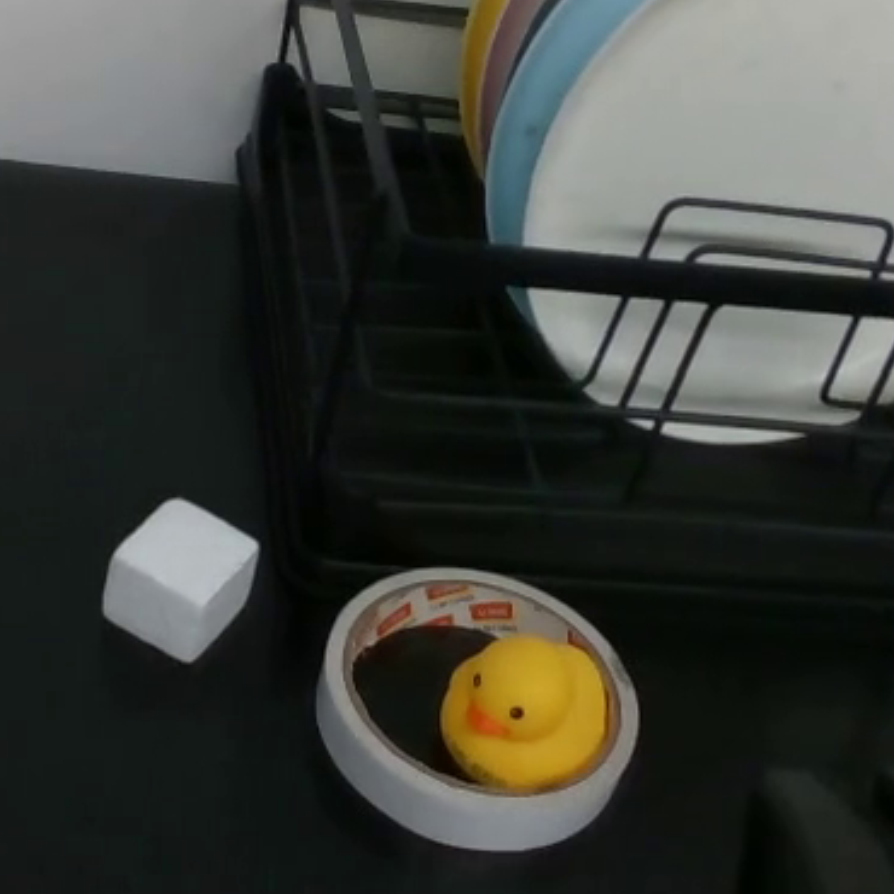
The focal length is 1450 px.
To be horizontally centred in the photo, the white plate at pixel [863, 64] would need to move left.
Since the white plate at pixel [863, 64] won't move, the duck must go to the right in the image to meet it.
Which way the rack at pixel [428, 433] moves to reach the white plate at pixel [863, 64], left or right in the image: right.
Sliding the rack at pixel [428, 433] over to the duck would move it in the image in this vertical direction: down.
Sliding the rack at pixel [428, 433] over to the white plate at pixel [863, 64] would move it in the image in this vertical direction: up.
